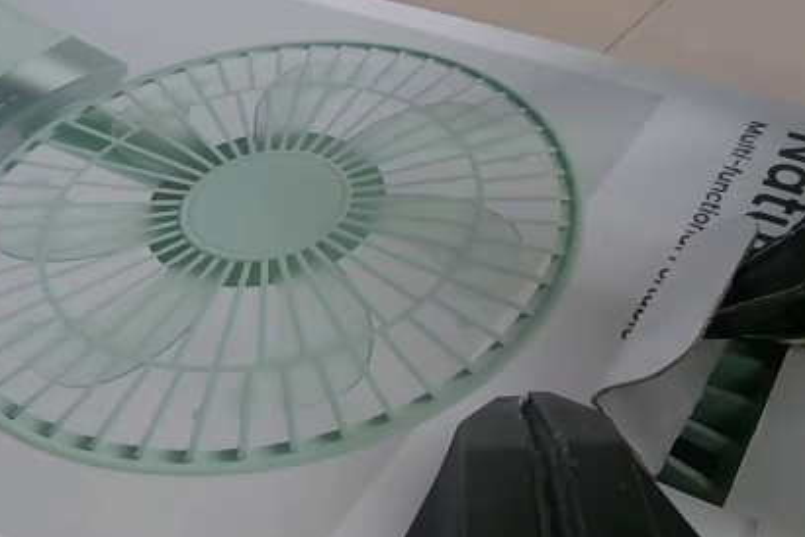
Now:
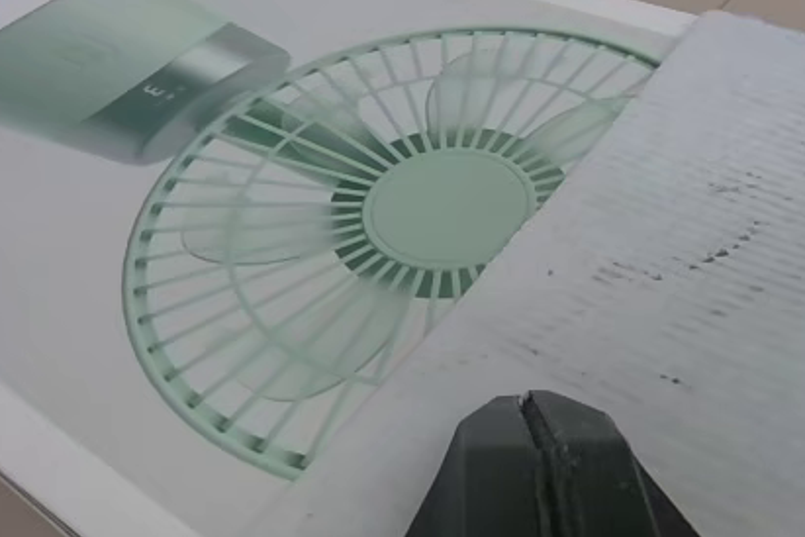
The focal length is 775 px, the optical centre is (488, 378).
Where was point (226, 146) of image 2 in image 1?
[52, 151]
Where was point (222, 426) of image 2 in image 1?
[12, 413]
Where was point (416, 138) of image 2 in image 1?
[242, 141]
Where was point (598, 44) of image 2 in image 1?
[427, 57]
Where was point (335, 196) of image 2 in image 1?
[155, 196]
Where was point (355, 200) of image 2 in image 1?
[174, 199]
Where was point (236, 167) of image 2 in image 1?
[59, 171]
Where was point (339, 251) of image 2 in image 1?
[153, 246]
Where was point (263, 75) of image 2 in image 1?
[98, 85]
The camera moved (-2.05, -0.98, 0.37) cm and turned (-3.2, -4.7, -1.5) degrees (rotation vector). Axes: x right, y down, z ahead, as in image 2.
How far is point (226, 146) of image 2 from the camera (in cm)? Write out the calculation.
Match in image 1: (52, 151)
Lens distortion: small
Without the rotation = (52, 151) rotated by (3.2, 4.7, 1.5) degrees = (132, 103)
Parallax in x = 132 - 226 = -94 px
Pixels from centre = 132 - 488 = -356 px
Depth = (focal length * move right - pixels from centre * move ahead) / parallax = (775 * (-2.05) - (-356) * 0.37) / (-94) = (-1588.75 - (-131.72)) / (-94) = -1457.03 / (-94) = 15.5 cm
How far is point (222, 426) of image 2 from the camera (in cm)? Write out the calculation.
Match in image 1: (12, 413)
Lens distortion: small
Without the rotation = (12, 413) rotated by (3.2, 4.7, 1.5) degrees = (96, 358)
Parallax in x = 96 - 222 = -126 px
Pixels from centre = 96 - 488 = -392 px
Depth = (focal length * move right - pixels from centre * move ahead) / parallax = (775 * (-2.05) - (-392) * 0.37) / (-126) = (-1588.75 - (-145.04)) / (-126) = -1443.71 / (-126) = 11.5 cm
